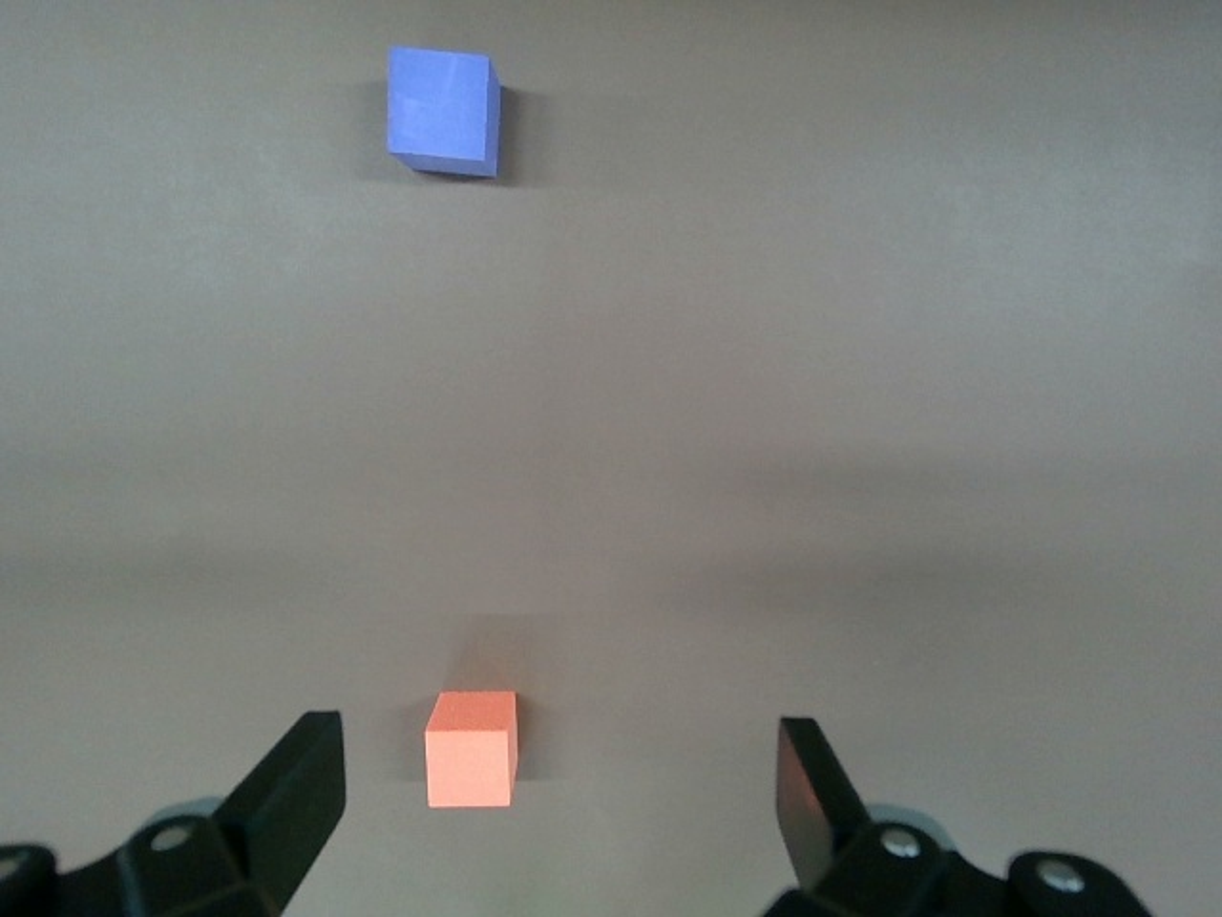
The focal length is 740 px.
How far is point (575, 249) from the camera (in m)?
0.522
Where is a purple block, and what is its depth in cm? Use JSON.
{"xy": [442, 109], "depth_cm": 44.7}
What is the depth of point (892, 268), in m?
0.534
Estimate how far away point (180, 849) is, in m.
0.103
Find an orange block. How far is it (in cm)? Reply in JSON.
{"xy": [470, 746], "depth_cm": 53.8}
